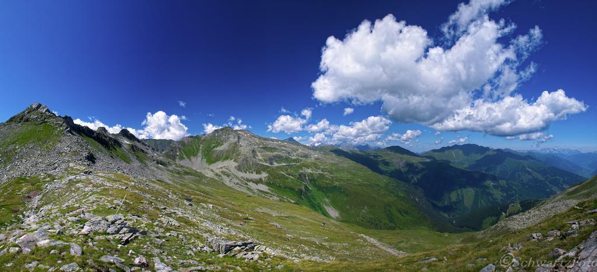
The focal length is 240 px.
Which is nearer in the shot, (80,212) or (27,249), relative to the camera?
(27,249)

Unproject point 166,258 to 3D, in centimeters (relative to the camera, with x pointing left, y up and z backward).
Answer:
(1465, -1361, -2608)

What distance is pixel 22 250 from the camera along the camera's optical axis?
18.4m

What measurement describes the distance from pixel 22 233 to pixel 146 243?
10.5 metres

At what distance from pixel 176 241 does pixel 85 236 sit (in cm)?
1118

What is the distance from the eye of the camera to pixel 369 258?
240 feet

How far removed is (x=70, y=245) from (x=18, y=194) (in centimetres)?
5786

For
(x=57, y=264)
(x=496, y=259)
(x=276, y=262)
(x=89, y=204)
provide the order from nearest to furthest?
(x=57, y=264)
(x=496, y=259)
(x=276, y=262)
(x=89, y=204)

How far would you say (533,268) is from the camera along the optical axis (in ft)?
60.0

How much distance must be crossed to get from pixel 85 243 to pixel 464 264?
38.4m

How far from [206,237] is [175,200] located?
37710 millimetres

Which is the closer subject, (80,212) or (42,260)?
(42,260)

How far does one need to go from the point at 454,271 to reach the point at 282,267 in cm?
2001

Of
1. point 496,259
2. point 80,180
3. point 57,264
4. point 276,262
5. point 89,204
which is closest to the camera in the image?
point 57,264

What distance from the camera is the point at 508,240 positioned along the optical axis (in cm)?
2919

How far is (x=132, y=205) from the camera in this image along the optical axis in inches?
1791

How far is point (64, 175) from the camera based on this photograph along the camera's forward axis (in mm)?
71812

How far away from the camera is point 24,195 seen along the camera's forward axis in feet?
180

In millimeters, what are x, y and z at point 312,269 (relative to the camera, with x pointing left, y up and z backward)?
(-1992, -18576, -32781)

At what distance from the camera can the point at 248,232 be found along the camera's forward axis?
64562 mm

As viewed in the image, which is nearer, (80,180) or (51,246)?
(51,246)

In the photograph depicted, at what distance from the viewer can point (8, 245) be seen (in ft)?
61.3

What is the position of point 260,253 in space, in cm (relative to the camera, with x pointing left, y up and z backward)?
(548, -1713, -3428)
